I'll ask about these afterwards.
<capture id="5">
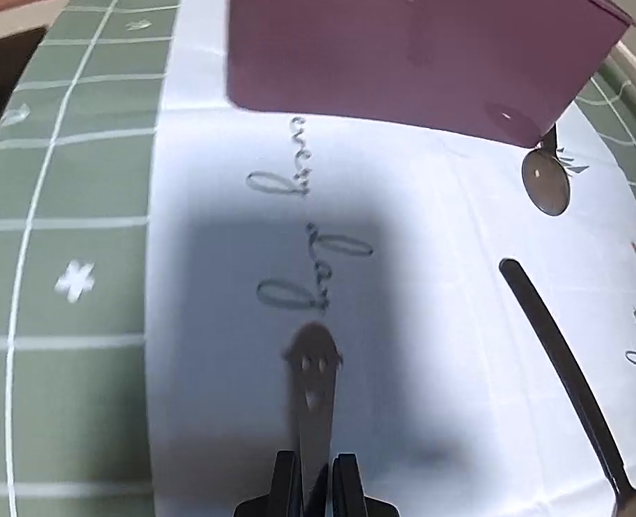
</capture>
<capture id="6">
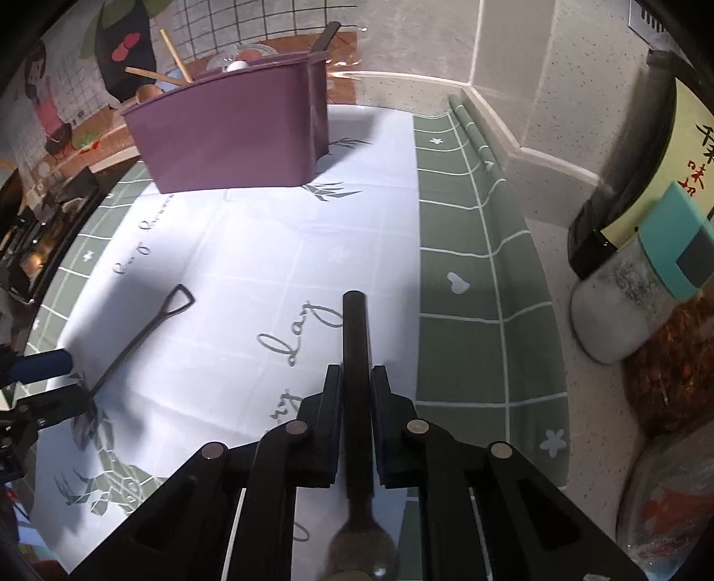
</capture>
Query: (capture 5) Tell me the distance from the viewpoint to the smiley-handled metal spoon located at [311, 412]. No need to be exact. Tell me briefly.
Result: Somewhere near 5 in.
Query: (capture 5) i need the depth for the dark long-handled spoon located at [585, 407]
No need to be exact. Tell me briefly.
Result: Close to 6 in.
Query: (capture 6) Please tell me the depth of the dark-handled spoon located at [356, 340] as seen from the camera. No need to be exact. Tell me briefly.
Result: Roughly 5 in from the viewpoint.
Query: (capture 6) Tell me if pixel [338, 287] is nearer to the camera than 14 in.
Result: Yes
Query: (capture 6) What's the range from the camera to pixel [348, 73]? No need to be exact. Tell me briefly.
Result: 10 in, roughly.
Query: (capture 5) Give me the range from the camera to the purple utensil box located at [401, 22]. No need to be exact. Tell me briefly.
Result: Depth: 6 in.
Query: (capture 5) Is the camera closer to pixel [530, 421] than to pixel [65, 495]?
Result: No
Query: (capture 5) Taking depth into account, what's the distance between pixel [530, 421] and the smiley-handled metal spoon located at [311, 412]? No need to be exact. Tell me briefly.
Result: Close to 3 in.
